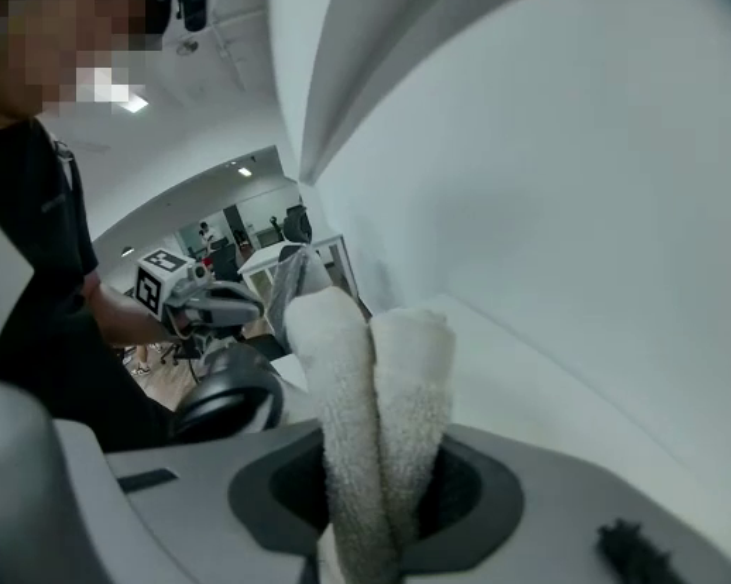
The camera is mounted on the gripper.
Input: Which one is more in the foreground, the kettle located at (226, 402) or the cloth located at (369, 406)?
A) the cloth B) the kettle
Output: A)
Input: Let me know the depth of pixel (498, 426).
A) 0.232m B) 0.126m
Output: A)
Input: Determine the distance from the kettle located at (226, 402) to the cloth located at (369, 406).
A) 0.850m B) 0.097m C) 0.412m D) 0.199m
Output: B)
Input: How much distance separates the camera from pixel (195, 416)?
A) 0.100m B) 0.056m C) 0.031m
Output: A)
